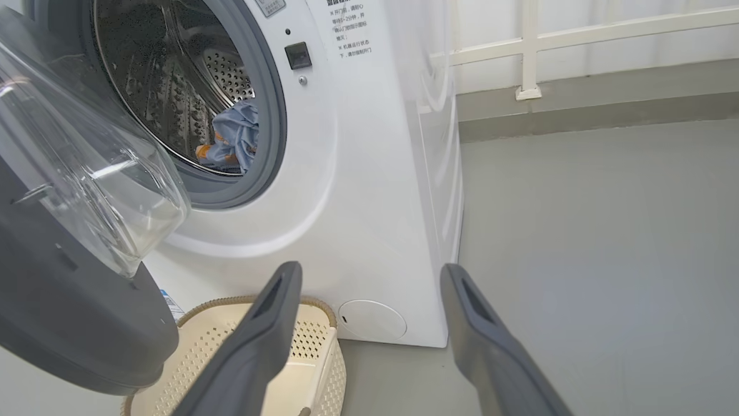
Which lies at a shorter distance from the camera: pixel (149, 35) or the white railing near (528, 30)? Pixel (149, 35)
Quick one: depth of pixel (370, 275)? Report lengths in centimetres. 43.8 centimetres
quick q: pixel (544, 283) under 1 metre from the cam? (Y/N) Y
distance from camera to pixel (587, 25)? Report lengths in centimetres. 89.1 centimetres
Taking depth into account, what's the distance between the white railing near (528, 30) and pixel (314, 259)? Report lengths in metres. 0.809 metres
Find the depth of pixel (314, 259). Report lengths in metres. 0.445 metres
